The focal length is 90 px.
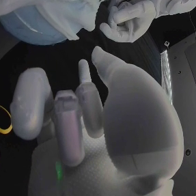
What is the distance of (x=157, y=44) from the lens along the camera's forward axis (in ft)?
7.296

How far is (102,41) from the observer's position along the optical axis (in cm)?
87.6

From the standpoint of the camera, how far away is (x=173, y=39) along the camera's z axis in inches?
71.95

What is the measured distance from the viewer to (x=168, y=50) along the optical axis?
2.027 m

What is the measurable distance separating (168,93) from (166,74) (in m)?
0.531

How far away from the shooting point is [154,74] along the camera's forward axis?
1.580 metres

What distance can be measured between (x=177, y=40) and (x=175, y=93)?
1459 mm

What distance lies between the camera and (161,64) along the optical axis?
6.742ft

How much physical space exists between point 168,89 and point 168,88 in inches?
1.18

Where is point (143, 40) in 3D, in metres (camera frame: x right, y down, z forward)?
(0.943, -0.941, 1.604)

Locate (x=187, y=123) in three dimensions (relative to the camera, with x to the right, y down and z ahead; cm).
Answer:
(136.7, 38.9, 100.6)

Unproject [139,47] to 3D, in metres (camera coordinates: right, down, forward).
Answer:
(0.724, -0.698, 1.401)

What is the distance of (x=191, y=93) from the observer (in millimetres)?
1101

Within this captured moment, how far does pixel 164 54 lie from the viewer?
2110 millimetres

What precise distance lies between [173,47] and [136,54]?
1802 millimetres

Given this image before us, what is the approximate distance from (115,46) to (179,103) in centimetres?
141.7

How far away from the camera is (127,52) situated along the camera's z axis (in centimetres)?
113.7
